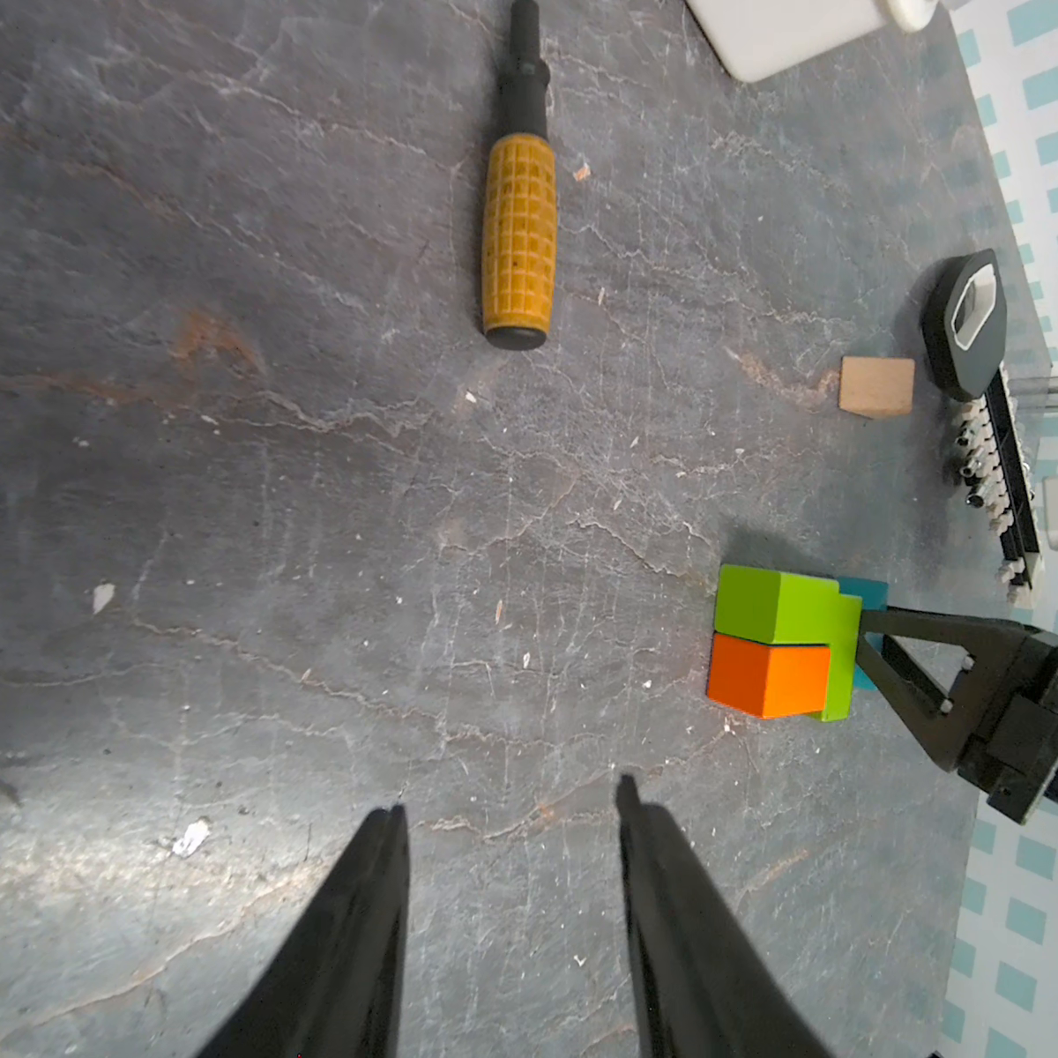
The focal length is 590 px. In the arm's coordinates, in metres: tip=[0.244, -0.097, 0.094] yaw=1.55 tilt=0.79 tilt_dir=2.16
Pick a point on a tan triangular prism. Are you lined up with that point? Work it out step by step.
Tan triangular prism: pixel (875, 385)
Going straight down, the gripper lands at: (309, 703)
Error right in the image ≈ 0.328 m
Error up in the image ≈ 0.108 m
Image right, in the arm's axes = (cos(yaw), sin(yaw)) = (cos(1.55), sin(1.55)) = (0.021, 1.000)
Image up, in the arm's axes = (-sin(yaw), cos(yaw)) = (-1.000, 0.021)
Move = error right × image right + error up × image up = 0.328 × (0.021, 1.000) + 0.108 × (-1.000, 0.021) = (-0.101, 0.330) m
Target = tip + move = (0.244, -0.097) + (-0.101, 0.330) = (0.143, 0.233) m
Distance to move = √((-0.101)² + 0.330²) = 0.345 m
Lined up (within 0.02 m)? 0.345 ≥ 0.02, so no
